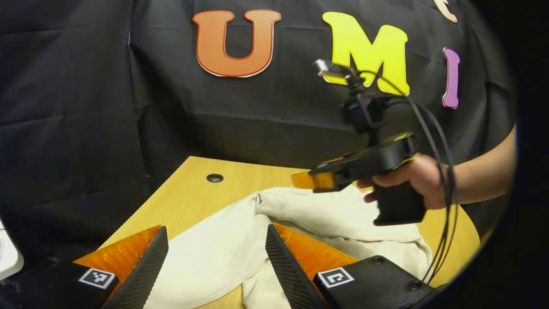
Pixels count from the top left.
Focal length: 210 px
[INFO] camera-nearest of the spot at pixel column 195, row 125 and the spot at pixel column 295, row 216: the spot at pixel column 295, row 216
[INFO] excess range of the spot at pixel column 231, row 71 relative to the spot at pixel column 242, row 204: 15.5 cm
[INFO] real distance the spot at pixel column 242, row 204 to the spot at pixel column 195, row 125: 38.1 cm
